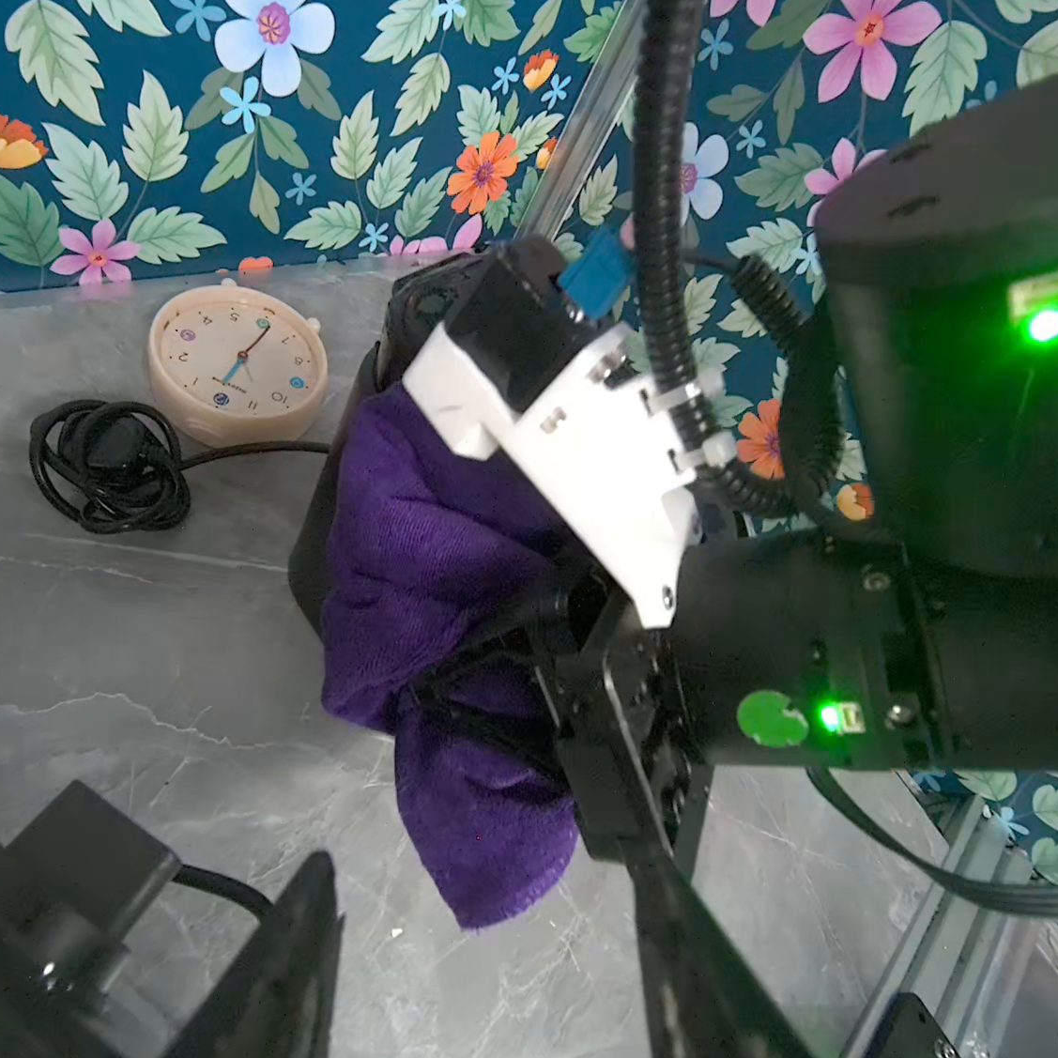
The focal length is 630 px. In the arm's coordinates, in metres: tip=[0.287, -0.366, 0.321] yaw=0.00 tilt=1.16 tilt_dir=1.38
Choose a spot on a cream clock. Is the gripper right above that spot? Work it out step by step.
Cream clock: at (237, 364)
Where the gripper would land: (259, 987)
Error right in the picture ~ -0.098 m
Error up in the picture ~ 0.353 m
Picture right, in the arm's axes = (cos(yaw), sin(yaw)) = (cos(0.00), sin(0.00)) = (1.000, 0.000)
Picture up, in the arm's axes = (-sin(yaw), cos(yaw)) = (0.000, 1.000)
Move = error right * picture right + error up * picture up = -0.098 * (1.000, 0.000) + 0.353 * (0.000, 1.000) = (-0.098, 0.353) m
Target = tip + move = (0.287, -0.366) + (-0.098, 0.353) = (0.189, -0.013) m
Distance to move = sqrt((-0.098)**2 + 0.353**2) = 0.366 m
Lined up (within 0.02 m)? 0.366 >= 0.02, so no
